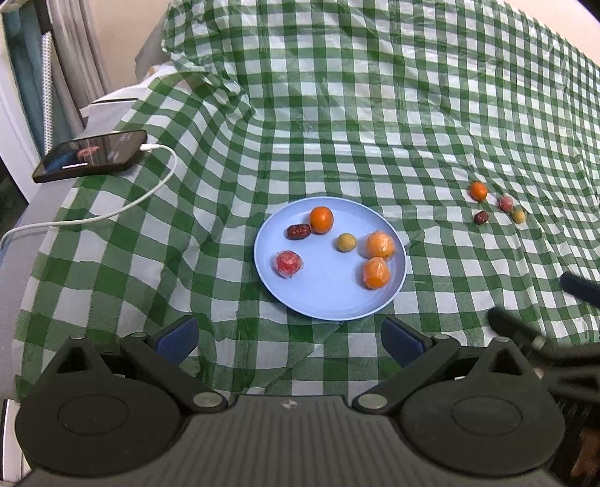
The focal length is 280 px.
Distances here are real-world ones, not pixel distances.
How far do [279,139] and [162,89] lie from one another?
0.259 m

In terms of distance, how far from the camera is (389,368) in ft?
0.911

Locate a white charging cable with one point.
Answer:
(112,214)

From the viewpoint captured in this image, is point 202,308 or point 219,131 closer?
point 202,308

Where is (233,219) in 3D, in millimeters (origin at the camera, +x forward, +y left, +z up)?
(399, 96, 35)

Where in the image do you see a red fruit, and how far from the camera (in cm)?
(505, 202), 44.0 cm

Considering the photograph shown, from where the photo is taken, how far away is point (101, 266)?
0.193 m

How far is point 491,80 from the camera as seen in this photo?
502 mm

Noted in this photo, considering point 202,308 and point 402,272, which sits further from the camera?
point 402,272

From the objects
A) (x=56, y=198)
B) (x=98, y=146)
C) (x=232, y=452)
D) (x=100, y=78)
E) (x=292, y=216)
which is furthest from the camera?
(x=100, y=78)

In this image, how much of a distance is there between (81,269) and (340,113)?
556 millimetres

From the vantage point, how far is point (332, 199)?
1.359ft

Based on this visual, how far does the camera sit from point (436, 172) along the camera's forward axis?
501mm

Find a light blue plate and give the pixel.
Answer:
[322,301]

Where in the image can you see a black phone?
(91, 156)

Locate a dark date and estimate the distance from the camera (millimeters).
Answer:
(481,217), 415 millimeters

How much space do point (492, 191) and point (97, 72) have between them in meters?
1.157

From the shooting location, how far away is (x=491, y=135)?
0.555m

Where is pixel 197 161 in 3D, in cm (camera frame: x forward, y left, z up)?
(38.5, 15.2, 12.3)

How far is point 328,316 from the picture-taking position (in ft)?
1.021

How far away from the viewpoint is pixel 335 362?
28.5 centimetres

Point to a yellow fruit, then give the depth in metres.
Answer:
(518, 216), 0.423 metres

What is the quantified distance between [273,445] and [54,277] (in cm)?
23.7
